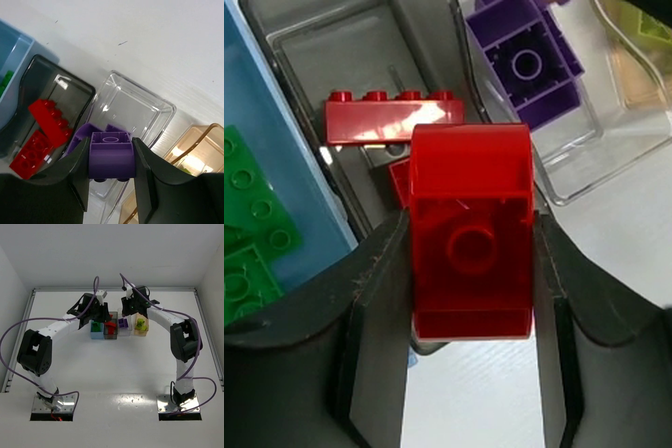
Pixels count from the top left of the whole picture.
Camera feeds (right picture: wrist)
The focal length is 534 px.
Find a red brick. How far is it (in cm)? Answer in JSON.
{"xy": [471, 232], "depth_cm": 13.6}
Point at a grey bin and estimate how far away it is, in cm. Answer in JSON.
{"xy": [318, 22], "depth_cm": 26.3}
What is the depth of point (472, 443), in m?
0.289
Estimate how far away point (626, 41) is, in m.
0.318
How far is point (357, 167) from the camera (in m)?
0.268
